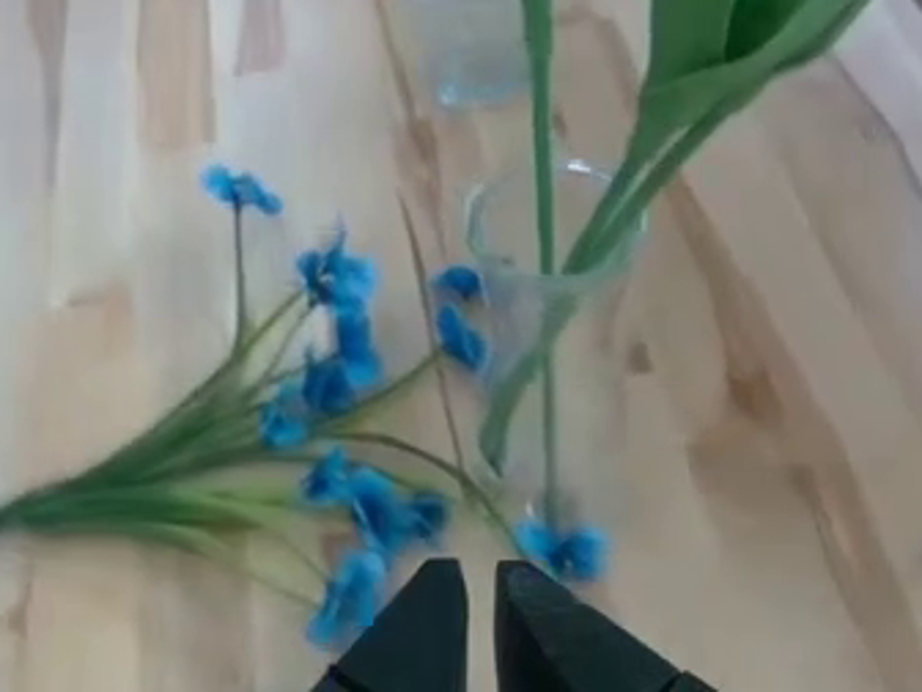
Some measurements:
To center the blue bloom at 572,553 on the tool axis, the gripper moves 46mm to the right and 89mm down.
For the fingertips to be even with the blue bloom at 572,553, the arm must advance 189mm.
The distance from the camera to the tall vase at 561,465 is 350mm.
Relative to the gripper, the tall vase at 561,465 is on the right.
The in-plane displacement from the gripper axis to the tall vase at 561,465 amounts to 47mm to the right and 72mm down.
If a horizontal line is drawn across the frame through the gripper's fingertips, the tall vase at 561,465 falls above it.
